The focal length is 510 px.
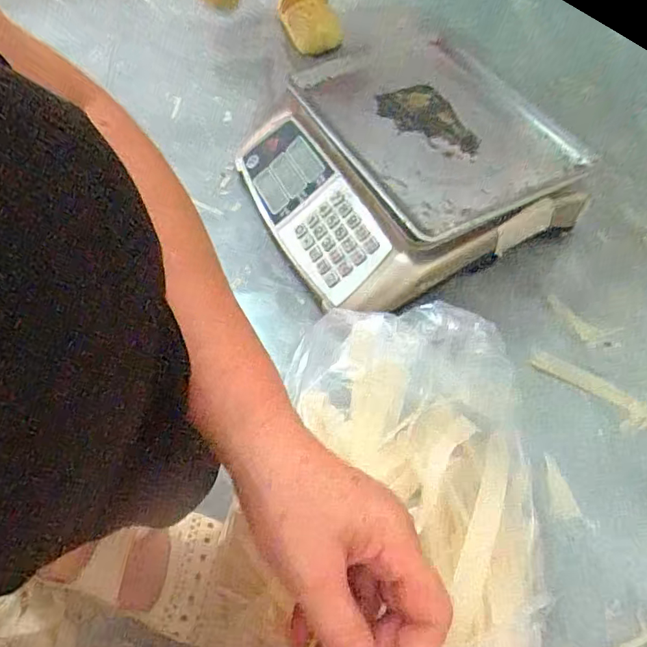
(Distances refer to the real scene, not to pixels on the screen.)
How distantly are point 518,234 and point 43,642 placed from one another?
2.002 feet

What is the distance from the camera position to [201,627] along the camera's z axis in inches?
15.85

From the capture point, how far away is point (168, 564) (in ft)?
1.354

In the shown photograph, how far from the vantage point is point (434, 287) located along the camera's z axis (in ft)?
1.849

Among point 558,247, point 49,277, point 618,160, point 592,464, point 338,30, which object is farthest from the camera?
point 338,30

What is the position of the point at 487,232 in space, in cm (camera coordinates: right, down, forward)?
(17.9, -9.9, 55.8)

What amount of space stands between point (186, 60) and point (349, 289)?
55.7cm

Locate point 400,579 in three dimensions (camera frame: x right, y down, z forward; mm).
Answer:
(34, 113, 226)

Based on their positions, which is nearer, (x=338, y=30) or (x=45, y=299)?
(x=45, y=299)

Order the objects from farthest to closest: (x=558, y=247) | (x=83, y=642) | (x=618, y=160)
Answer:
(x=558, y=247) > (x=618, y=160) > (x=83, y=642)

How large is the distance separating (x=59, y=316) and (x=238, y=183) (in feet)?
1.716

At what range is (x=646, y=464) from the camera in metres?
0.492

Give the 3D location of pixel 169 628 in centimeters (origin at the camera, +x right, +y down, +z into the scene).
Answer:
(-12.1, 23.9, 40.0)

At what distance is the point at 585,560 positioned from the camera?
44.9cm

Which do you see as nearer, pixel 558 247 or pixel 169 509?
pixel 169 509

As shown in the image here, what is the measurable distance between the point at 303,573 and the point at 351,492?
0.039 metres

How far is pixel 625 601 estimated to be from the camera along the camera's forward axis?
432mm

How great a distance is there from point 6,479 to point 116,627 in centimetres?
23.5

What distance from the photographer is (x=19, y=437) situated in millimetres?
271

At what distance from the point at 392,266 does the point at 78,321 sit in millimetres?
382

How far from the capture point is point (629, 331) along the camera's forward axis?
0.572 metres

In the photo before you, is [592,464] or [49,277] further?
[592,464]

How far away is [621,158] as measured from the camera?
1.825 feet
